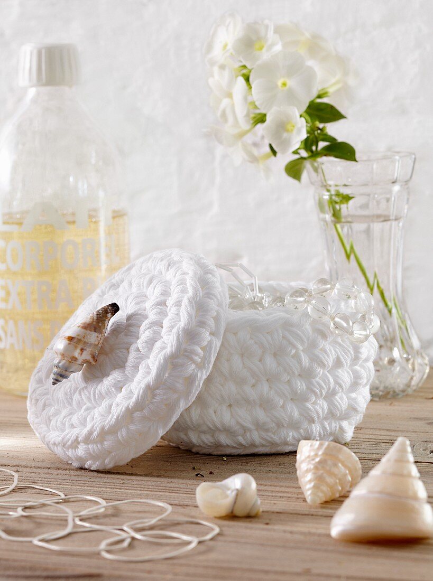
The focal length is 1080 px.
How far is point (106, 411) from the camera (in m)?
0.517
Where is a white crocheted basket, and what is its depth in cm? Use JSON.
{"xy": [276, 385], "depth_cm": 53.3}
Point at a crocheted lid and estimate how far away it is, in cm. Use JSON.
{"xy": [134, 361], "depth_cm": 52.6}
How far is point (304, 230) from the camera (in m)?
0.793
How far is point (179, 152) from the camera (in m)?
0.803
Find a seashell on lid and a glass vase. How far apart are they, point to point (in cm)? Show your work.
Seashell on lid: at (81, 343), depth ≈ 52.7 cm
Glass vase: at (372, 253), depth ≈ 65.6 cm
Offset in the image plane ≈ 16.8 cm
Depth offset = 65.6 − 52.7 = 12.9 cm
Distance = √(offset in the image plane² + depth offset²) = √(16.8² + 12.9²) = 21.2 cm
